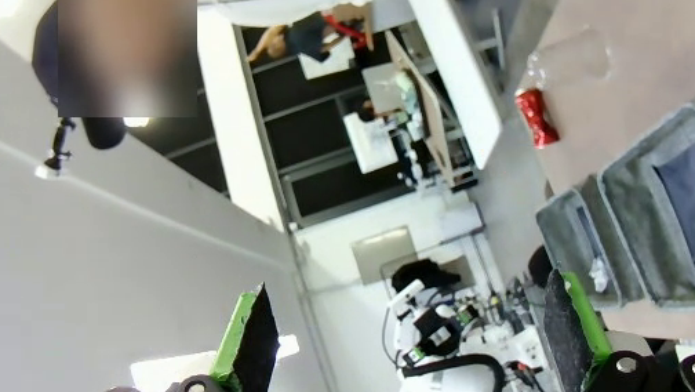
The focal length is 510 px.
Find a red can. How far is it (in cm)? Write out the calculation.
Location: (528, 100)
Opposite edges: (524, 88), (549, 144)
Apparent span = √((549 - 524)² + (144 - 88)²) = 61 px
Physical span ≈ 12.3 cm
Distance from the camera = focal length × physical span / apparent span = 510 × 12.3 / 61 = 102.8 cm
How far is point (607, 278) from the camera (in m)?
0.886
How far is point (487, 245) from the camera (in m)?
5.634
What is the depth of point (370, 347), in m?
5.347
